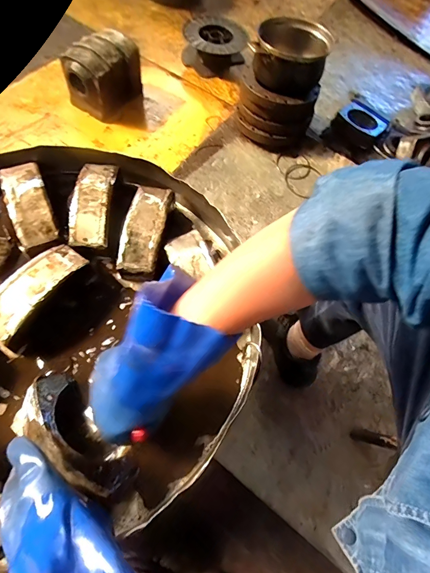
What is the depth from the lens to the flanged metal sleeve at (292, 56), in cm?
108.5
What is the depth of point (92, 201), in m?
0.564
